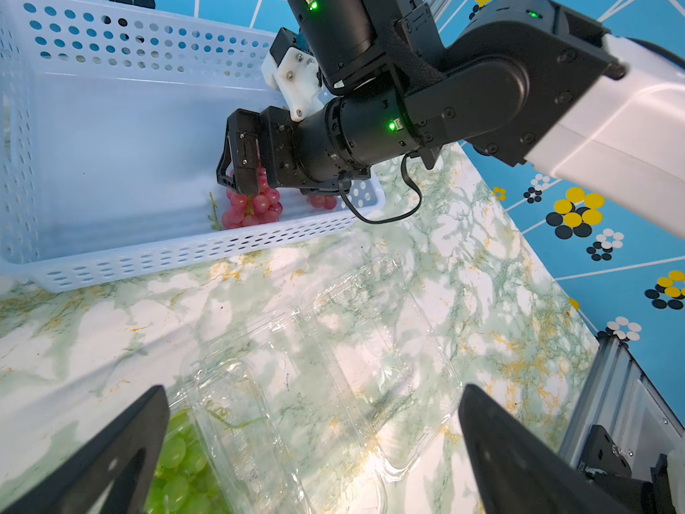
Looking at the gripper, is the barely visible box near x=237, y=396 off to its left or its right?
Left
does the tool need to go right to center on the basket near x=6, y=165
No
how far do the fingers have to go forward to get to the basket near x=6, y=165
153 millimetres
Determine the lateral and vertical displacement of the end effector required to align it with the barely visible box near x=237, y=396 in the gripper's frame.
66 millimetres to the left, 168 millimetres down
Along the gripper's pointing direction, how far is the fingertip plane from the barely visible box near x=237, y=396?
122 millimetres
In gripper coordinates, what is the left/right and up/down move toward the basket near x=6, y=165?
222 millimetres to the left, 30 millimetres up
